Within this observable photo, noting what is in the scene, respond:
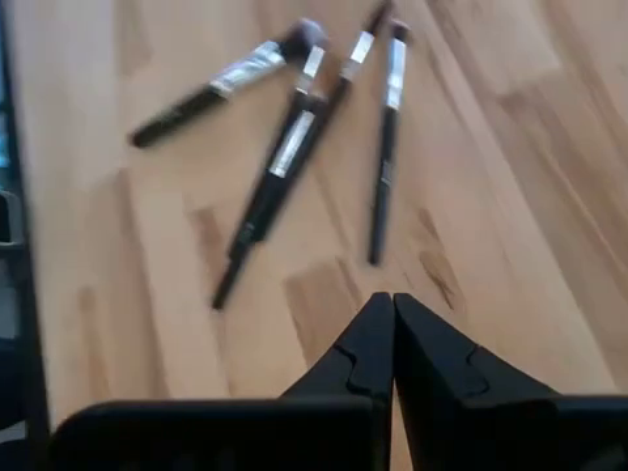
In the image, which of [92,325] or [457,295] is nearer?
[457,295]

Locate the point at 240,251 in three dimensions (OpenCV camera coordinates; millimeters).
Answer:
(-41, 9, 248)

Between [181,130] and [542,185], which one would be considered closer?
[542,185]

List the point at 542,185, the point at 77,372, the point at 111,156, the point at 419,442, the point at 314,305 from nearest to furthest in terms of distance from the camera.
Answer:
the point at 419,442
the point at 542,185
the point at 314,305
the point at 77,372
the point at 111,156

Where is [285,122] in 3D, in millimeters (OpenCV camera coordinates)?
(-16, -67, 255)

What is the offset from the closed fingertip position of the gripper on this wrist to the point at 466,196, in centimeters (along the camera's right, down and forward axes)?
(5.4, -3.8, 9.6)

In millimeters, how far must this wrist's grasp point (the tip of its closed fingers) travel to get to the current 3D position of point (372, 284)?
108

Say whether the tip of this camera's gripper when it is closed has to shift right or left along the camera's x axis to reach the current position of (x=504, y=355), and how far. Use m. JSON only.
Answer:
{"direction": "right", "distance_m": 0.064}

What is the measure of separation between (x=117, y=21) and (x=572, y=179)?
34.2 centimetres

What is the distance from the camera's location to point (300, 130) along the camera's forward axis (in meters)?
0.248

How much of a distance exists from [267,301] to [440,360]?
0.581 feet

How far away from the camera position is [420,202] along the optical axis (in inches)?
8.38

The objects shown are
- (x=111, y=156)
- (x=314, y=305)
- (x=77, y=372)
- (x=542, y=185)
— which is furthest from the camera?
(x=111, y=156)

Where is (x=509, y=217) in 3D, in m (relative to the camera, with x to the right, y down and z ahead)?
(0.093, -0.008, 0.193)

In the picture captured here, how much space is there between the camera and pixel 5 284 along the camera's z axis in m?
0.325

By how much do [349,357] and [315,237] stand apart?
6.50 inches

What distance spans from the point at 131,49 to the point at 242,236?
18.6 centimetres

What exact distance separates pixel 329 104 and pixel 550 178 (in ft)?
0.413

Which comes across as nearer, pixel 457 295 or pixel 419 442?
pixel 419 442

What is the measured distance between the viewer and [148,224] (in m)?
0.287

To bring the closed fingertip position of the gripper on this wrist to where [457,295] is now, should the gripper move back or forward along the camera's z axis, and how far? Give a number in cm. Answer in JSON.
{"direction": "forward", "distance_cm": 8.9}

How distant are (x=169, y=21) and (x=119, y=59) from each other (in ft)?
0.159

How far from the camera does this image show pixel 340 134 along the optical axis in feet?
0.787

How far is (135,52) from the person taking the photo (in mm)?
326

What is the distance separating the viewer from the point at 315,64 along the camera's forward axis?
255 mm

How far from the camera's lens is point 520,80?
203 mm

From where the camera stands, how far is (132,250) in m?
0.288
